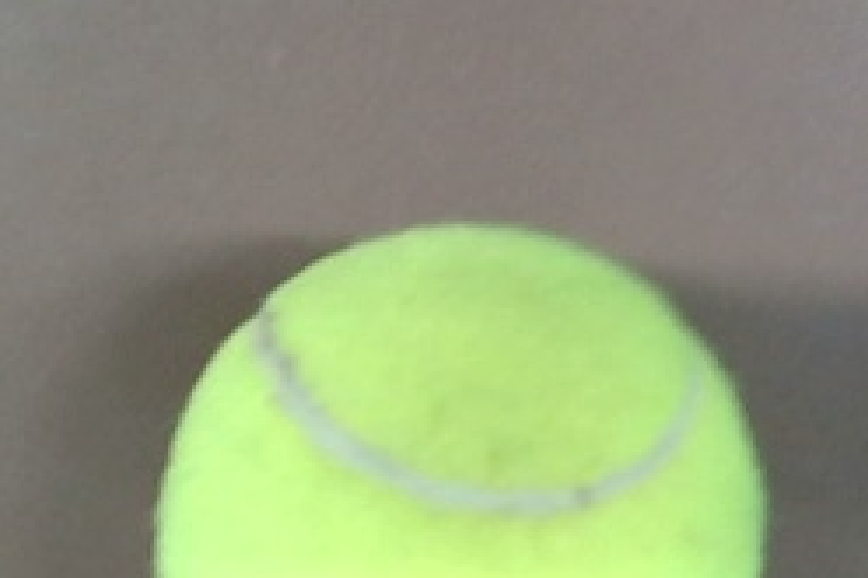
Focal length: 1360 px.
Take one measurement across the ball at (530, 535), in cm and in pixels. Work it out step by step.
True size ≈ 6.6 cm
Edges: (159, 535), (761, 535)
Apparent size = 761 - 159 = 602 px
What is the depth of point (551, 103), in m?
0.185
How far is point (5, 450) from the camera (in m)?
0.174
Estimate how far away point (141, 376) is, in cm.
17.7
